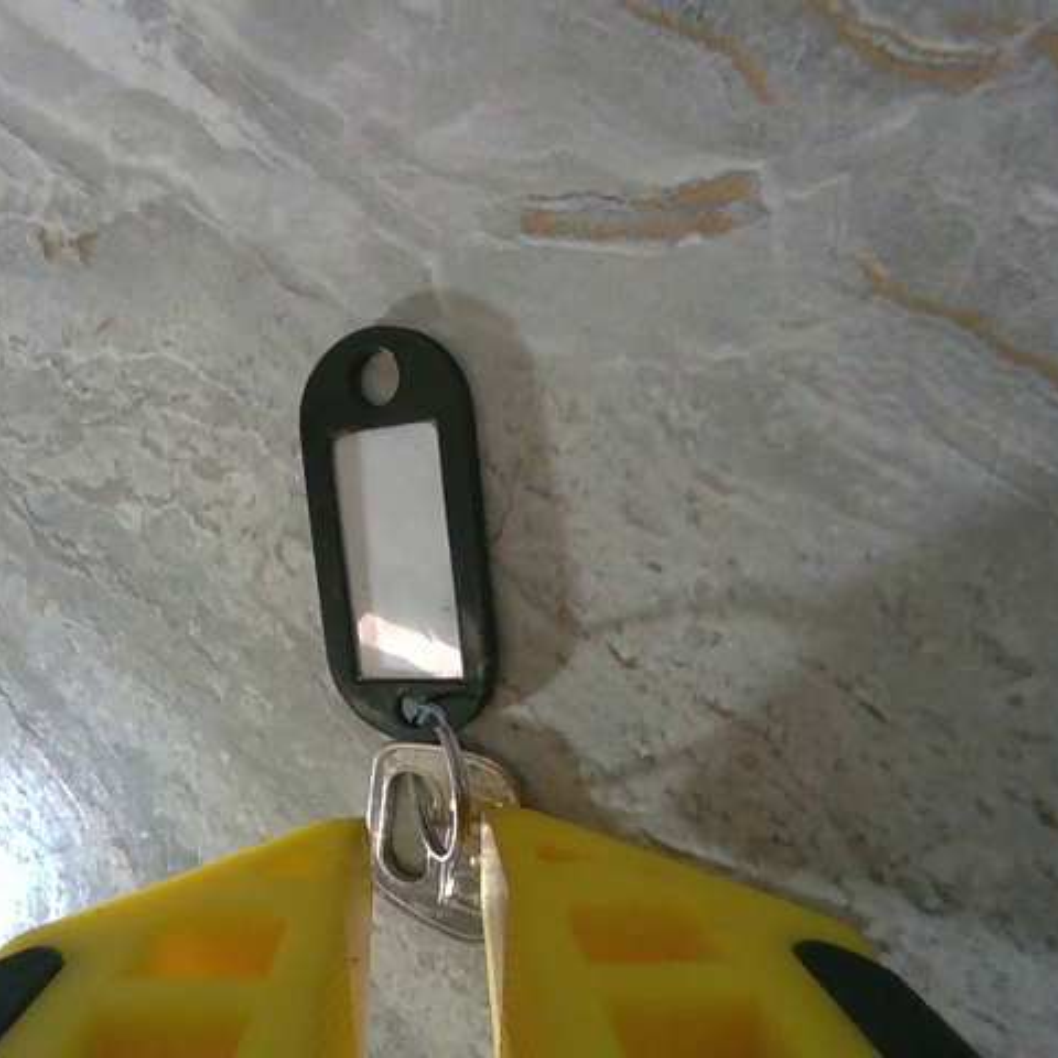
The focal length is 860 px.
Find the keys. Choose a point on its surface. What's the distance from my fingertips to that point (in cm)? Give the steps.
Where the fingertips would meet: pixel (427, 856), depth ≈ 9.3 cm
Keys: pixel (395, 530), depth ≈ 10.3 cm
Ahead = object depth - fingertip depth = 10.3 - 9.3 = 1.0 cm
Right of the fingertips ≈ -0.4 cm
Down from the fingertips ≈ -3.5 cm
Total distance = √(ahead² + right² + down²) = √(1.0² + (-0.4)² + (-3.5)²) = 3.7 cm
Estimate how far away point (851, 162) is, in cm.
7.7
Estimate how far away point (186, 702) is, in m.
0.122
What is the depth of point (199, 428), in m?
0.115
